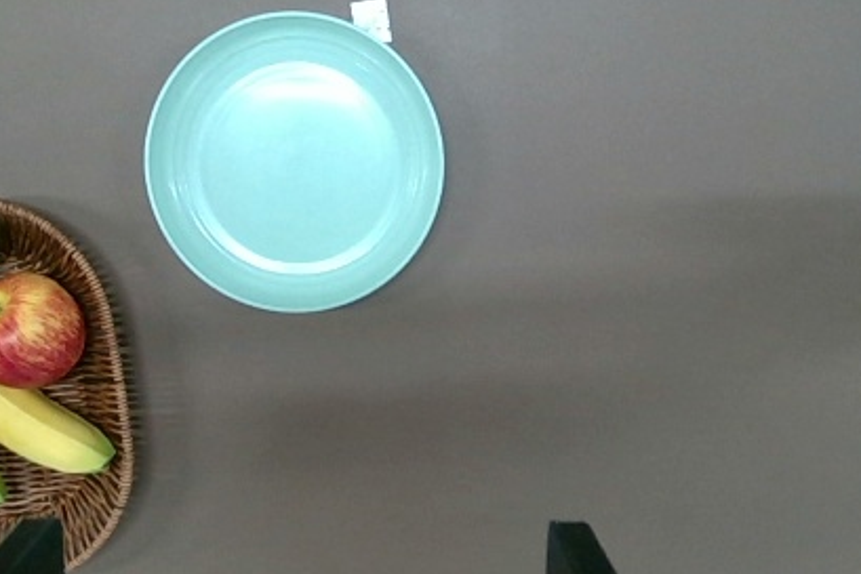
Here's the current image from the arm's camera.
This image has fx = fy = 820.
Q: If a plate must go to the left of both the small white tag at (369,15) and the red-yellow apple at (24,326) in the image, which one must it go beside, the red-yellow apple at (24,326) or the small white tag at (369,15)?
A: The red-yellow apple
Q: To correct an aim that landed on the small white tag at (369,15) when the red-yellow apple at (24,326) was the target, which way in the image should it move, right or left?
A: Left
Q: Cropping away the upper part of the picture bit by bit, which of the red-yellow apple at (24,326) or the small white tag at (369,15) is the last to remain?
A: The red-yellow apple
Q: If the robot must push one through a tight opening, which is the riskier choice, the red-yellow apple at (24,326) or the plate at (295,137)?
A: The plate
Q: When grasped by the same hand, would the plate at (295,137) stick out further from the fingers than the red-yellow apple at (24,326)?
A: Yes
